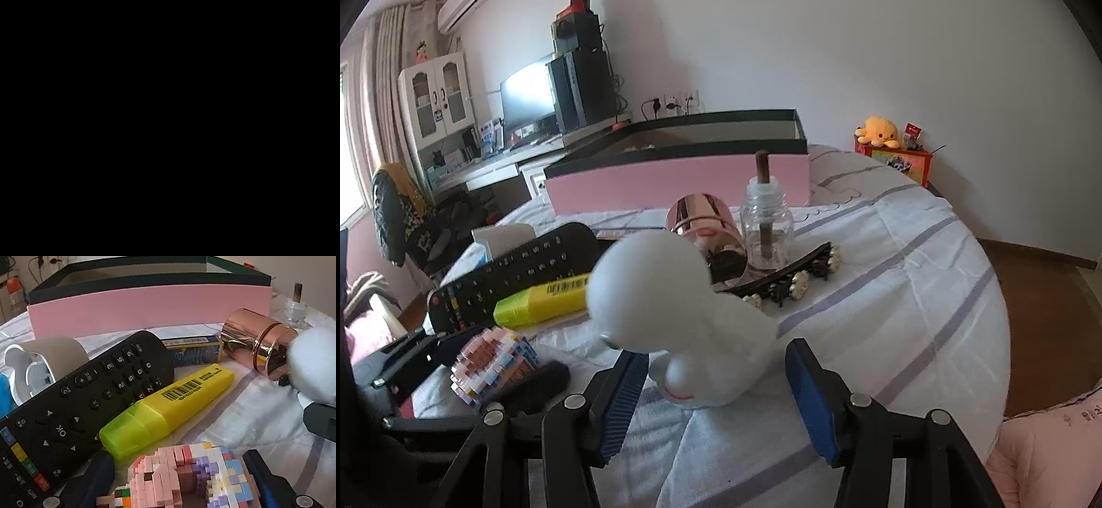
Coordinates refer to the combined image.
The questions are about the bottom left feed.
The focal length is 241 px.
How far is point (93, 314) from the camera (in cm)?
23.1
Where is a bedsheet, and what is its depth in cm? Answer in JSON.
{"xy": [279, 416], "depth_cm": 14.2}
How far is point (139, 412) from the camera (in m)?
0.12
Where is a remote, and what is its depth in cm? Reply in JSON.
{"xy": [72, 416], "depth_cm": 11.1}
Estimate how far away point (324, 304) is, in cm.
157.2
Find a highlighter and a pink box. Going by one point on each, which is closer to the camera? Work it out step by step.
Highlighter: at (170, 409), depth ≈ 12.8 cm
Pink box: at (150, 311), depth ≈ 24.4 cm
Depths: 12.8 < 24.4
Answer: highlighter
